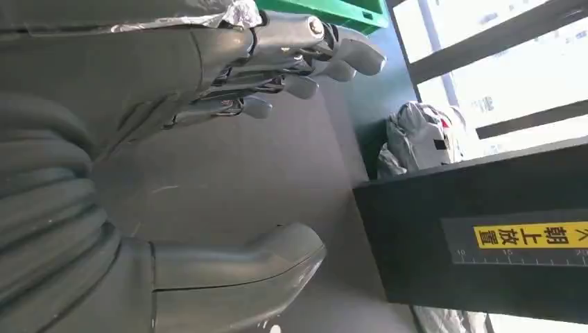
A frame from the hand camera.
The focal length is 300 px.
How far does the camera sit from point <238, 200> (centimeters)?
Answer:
24.5
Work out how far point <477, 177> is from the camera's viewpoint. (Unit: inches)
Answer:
10.9
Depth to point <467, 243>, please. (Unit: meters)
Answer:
0.295
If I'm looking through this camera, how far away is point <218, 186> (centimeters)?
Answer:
23.5
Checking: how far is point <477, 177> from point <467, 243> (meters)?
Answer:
0.069
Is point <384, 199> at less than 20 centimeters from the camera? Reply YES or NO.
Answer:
NO
